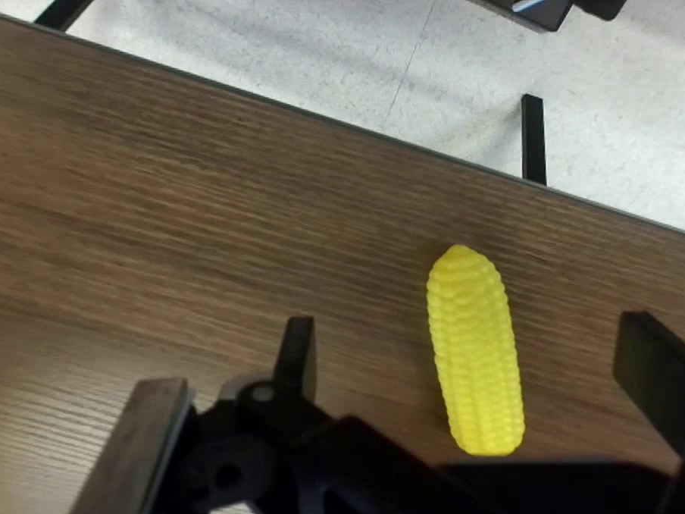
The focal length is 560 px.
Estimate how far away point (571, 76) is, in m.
0.91
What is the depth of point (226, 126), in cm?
21.8
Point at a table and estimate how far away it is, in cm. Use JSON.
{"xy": [139, 213], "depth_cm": 22.8}
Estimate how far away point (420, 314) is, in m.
0.24
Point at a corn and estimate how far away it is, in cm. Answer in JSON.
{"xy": [476, 352], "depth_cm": 22.0}
